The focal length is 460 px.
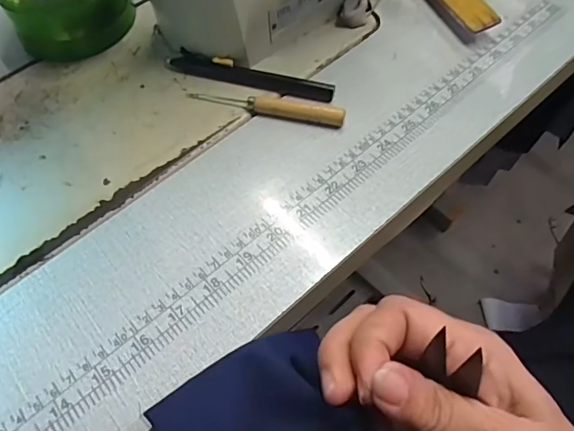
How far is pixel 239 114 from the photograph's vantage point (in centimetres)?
33.9

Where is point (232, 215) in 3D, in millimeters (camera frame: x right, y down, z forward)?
(-36, 0, 294)

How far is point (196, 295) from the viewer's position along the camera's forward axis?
266 mm

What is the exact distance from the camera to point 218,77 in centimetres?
35.4

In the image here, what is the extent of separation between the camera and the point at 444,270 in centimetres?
110.0

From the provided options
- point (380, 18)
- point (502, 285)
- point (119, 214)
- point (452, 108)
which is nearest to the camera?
point (119, 214)

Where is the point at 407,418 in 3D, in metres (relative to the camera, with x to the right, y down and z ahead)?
(0.045, 0.076, 0.172)

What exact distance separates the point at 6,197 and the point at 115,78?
127 mm

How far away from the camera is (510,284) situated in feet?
3.543

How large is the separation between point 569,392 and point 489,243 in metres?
0.537

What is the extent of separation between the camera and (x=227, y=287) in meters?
0.269

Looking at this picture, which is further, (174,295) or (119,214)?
(119,214)

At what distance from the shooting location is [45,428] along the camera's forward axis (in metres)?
0.230

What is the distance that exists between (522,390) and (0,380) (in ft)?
0.838

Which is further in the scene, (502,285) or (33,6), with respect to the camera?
(502,285)

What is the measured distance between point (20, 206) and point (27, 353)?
0.342 ft

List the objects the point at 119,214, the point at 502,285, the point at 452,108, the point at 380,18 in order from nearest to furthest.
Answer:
the point at 119,214 → the point at 452,108 → the point at 380,18 → the point at 502,285

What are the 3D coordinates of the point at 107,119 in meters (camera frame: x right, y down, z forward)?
(-0.136, -0.072, 0.338)

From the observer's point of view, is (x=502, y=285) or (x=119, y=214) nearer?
(x=119, y=214)

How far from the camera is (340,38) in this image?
38.0 cm

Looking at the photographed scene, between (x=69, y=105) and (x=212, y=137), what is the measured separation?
12.0 cm

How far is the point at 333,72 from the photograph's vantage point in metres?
0.356

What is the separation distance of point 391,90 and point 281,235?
0.485 ft
